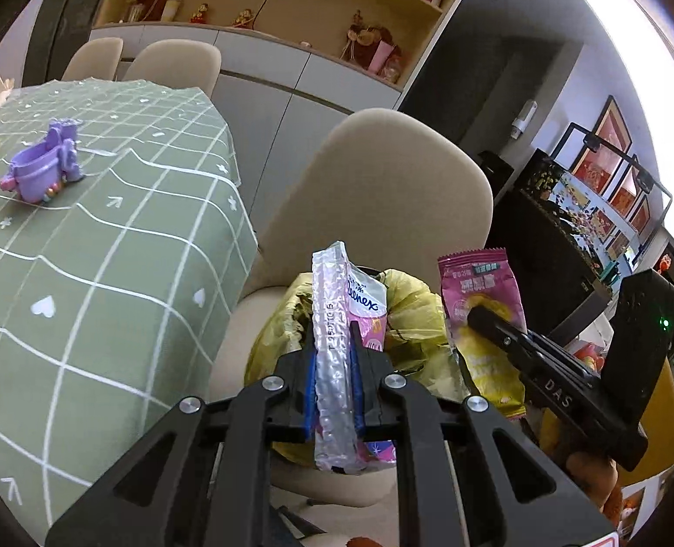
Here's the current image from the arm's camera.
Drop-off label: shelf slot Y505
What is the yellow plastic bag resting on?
The seat of a beige chair
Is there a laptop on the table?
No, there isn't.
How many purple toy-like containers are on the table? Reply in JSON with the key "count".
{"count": 1}
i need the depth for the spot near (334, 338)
about 103 mm
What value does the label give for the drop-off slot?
Y505
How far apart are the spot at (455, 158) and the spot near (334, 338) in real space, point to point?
about 497 mm
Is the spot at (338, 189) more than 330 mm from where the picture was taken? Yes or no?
yes
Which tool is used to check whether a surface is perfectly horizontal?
A spirit level
